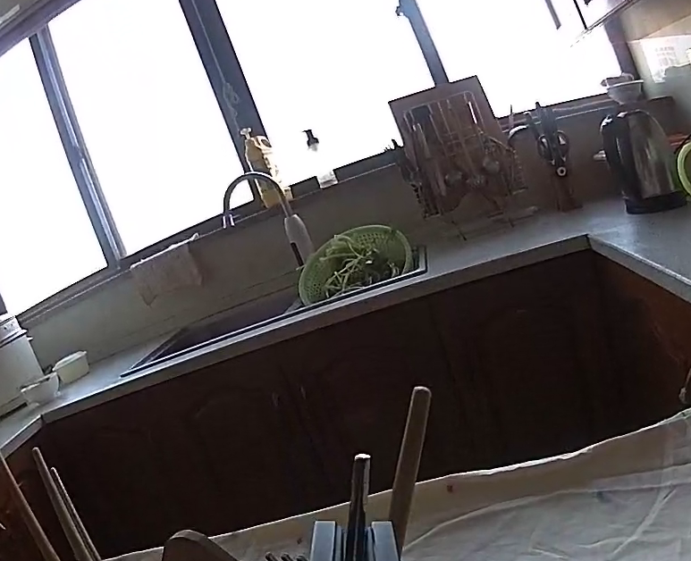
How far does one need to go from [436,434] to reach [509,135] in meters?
0.814

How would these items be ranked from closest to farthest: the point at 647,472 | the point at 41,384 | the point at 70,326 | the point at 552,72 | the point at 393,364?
1. the point at 647,472
2. the point at 393,364
3. the point at 41,384
4. the point at 552,72
5. the point at 70,326

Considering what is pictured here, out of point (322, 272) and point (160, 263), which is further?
point (160, 263)

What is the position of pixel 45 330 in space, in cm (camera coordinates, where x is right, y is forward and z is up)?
(-117.8, 193.3, -14.6)

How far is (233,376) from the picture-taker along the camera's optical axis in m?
1.222

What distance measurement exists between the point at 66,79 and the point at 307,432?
172.7 centimetres

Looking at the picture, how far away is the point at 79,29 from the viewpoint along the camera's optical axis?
1878mm

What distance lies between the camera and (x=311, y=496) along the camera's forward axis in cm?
126.1

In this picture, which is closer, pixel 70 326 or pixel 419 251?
pixel 419 251

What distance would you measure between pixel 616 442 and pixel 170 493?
1221 mm

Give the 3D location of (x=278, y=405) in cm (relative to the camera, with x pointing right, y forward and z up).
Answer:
(-15.3, 122.5, -28.2)

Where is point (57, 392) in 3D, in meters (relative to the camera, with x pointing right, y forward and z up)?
(-0.887, 1.503, -0.309)

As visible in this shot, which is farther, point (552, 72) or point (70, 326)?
point (70, 326)

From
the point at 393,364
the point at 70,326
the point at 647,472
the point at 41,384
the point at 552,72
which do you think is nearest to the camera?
the point at 647,472

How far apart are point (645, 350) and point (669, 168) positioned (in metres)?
0.456

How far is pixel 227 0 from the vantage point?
179.4 cm

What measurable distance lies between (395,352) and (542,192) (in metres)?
0.658

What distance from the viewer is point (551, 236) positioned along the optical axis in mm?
1133

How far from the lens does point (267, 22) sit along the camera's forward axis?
1.796 m

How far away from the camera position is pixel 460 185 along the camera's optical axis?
4.747 ft

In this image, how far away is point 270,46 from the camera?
1808mm

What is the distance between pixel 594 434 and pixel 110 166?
187.5 cm

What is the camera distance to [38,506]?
1.179 m
